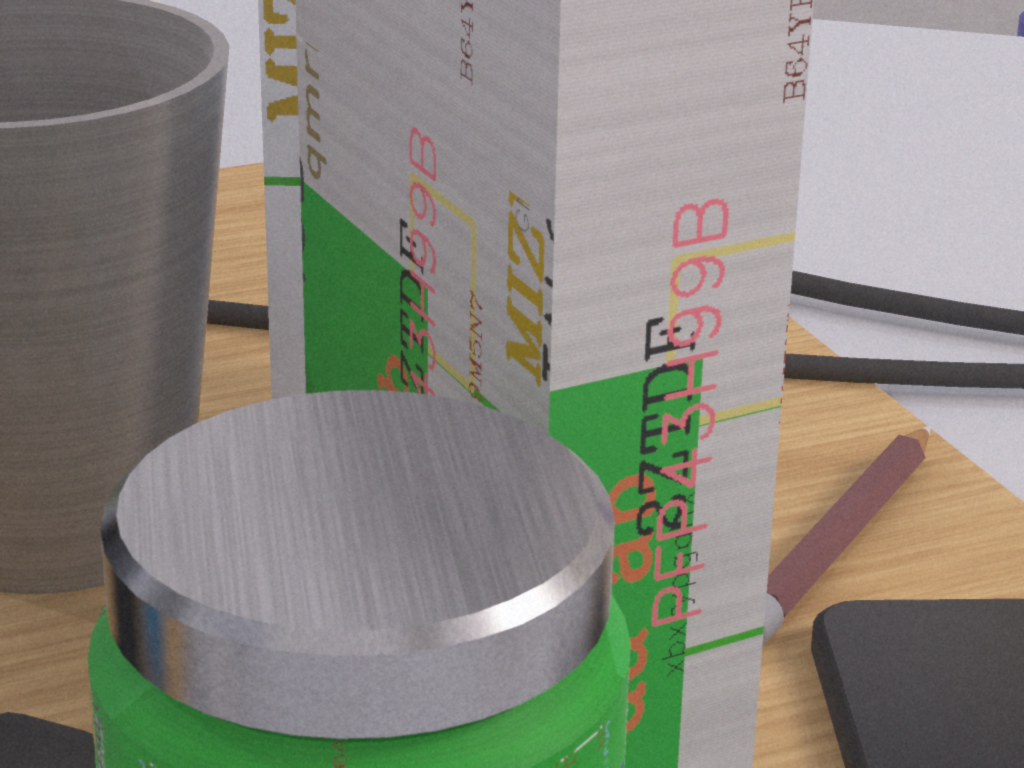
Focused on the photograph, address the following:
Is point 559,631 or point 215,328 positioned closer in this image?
point 559,631

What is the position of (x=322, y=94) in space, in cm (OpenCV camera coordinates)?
(-3.1, -4.8, 37.5)

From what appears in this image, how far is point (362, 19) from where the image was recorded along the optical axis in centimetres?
35.4

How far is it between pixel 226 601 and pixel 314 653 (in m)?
0.013

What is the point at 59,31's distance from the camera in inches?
18.92

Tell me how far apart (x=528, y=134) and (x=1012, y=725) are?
0.168 metres

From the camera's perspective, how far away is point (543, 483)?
279 mm

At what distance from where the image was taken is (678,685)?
35.8 cm

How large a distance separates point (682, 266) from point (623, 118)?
0.026 meters

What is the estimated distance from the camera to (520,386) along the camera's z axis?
1.082 feet

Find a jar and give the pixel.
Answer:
[359,594]

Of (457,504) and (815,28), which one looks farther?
(815,28)

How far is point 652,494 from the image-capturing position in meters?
0.339

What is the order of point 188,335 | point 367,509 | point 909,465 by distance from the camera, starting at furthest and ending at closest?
point 909,465, point 188,335, point 367,509

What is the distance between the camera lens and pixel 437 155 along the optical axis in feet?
1.114

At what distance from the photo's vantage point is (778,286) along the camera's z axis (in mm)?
334

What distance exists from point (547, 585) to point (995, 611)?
0.214m

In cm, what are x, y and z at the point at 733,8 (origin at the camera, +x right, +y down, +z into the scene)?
(3.0, -5.1, 30.9)
